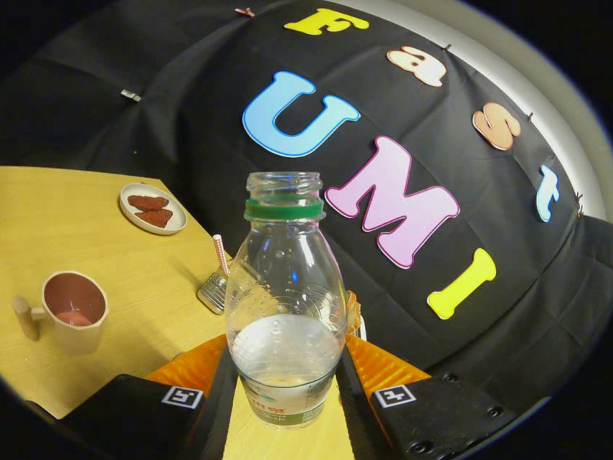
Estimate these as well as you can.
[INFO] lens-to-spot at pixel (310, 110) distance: 656 millimetres
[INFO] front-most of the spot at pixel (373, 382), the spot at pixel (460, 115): the spot at pixel (373, 382)
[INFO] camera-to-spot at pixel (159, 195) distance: 662 millimetres
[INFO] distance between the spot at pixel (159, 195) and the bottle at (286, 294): 761 millimetres
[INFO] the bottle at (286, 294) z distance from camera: 91 millimetres
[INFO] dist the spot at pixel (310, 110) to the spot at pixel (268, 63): 324 millimetres
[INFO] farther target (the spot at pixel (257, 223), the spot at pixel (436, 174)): the spot at pixel (436, 174)
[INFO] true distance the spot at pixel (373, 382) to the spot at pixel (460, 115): 925 millimetres
